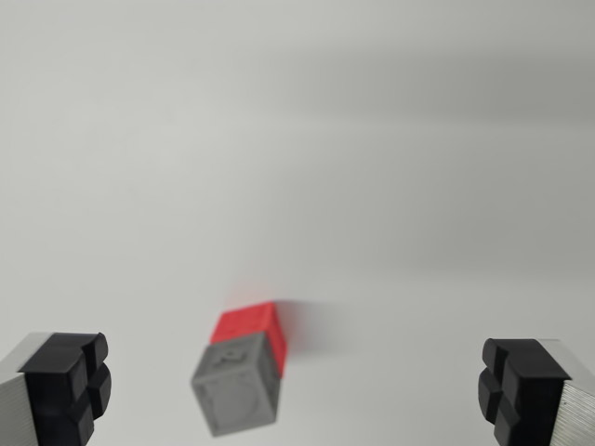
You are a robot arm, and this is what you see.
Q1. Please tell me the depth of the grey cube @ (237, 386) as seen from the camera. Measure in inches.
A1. Roughly 14.3 in.

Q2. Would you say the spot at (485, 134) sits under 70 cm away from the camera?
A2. Yep.

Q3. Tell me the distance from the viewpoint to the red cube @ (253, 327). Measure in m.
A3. Roughly 0.419 m.

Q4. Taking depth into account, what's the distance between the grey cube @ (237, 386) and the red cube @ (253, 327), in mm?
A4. Roughly 64 mm.

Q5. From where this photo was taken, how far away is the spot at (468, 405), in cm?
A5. Roughly 48.4 cm.

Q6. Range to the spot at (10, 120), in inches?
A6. Roughly 16.5 in.

